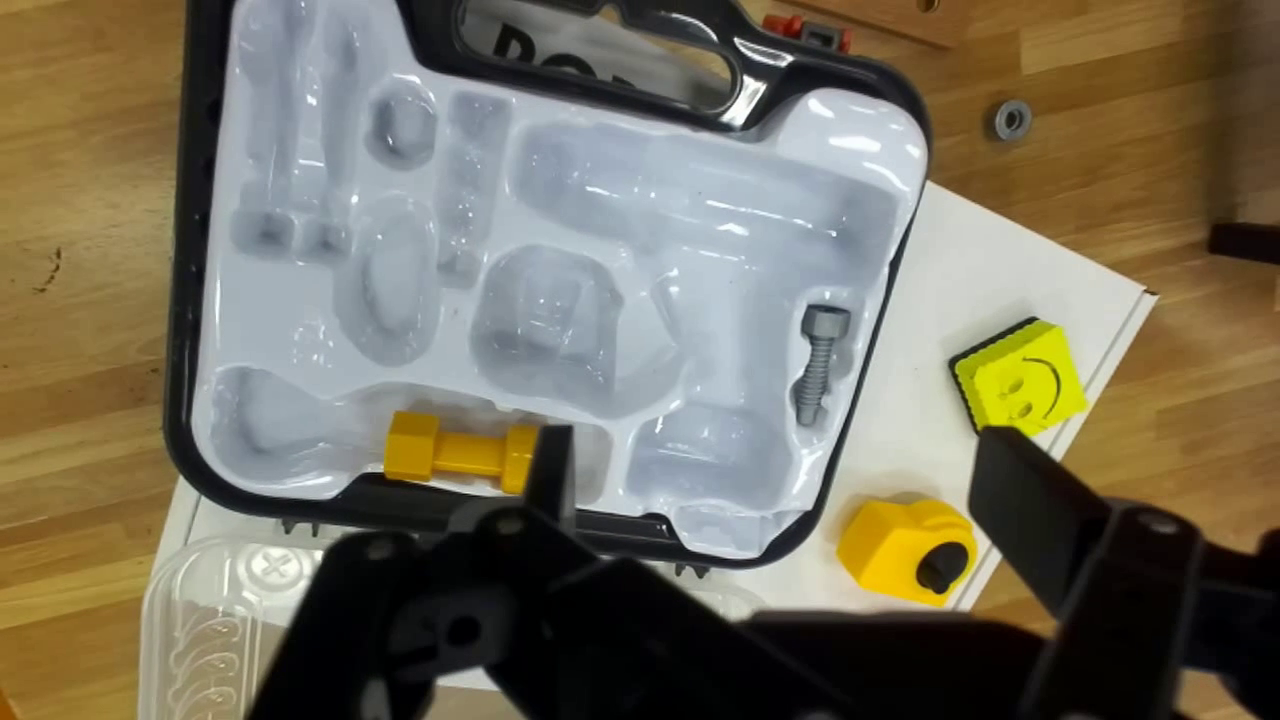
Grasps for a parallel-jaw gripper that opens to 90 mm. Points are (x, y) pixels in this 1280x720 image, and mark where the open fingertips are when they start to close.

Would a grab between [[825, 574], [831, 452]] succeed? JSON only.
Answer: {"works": false, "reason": "slips"}

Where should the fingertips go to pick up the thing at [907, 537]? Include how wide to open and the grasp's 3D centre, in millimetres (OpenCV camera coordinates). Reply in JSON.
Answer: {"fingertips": [[879, 600], [917, 468]], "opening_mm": 82, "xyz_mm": [140, 94, 399]}

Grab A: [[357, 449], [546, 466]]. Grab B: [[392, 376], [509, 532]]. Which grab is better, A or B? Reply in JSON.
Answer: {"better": "A", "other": "slips"}

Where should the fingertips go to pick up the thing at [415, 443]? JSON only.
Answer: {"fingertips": [[352, 436], [549, 478]]}

